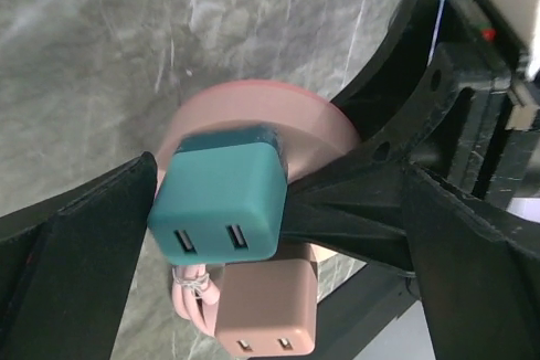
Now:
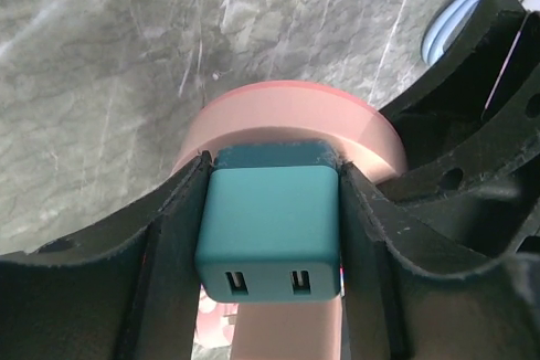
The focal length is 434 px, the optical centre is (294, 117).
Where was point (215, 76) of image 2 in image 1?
[189, 73]
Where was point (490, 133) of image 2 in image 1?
moved
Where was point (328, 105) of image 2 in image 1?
moved
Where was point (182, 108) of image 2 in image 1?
[160, 104]
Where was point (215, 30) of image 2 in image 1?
[185, 29]
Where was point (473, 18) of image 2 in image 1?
moved
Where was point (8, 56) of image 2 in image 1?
out of view
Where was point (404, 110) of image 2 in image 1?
moved
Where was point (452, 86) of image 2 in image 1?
moved
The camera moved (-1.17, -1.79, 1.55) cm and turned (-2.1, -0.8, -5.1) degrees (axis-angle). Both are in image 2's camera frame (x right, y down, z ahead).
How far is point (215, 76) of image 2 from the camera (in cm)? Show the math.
Same point in image 1: (189, 73)
Lens distortion: small
Corrected for the turn = (189, 73) rotated by (2.1, 0.8, 5.1) degrees = (200, 48)
Parallax in y = 48 − 76 = -28 px
Pixels from centre = 48 − 117 = -69 px
Depth = (focal length × move down − pixels from centre × move ahead) / parallax = (434 × (-1.79) − (-69) × 1.55) / (-28) = (-776.86 − (-106.95)) / (-28) = -669.91 / (-28) = 23.9 cm
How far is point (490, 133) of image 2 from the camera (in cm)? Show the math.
Same point in image 1: it moved, so can't triangulate
Depth by eye ≈ 12.8 cm
